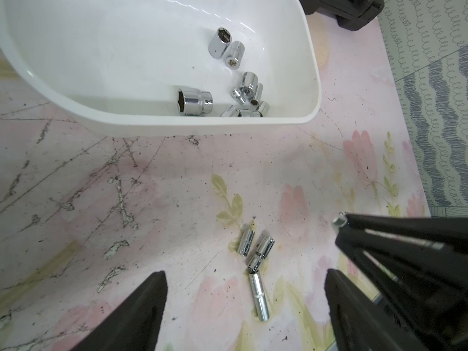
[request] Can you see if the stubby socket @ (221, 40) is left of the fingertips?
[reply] yes
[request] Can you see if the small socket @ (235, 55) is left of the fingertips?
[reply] yes
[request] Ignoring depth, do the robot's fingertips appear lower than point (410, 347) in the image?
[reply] No.
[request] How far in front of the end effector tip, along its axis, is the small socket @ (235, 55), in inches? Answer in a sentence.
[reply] To be level with the small socket @ (235, 55), the gripper must still advance 8.1 in.
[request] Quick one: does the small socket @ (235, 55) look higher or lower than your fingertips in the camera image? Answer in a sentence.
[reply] In the camera image, the small socket @ (235, 55) appears higher than the fingertips.
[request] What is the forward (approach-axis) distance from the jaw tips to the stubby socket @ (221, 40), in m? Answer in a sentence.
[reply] Measured along the approach axis, the fingertips are short of the stubby socket @ (221, 40) by 0.189 m.
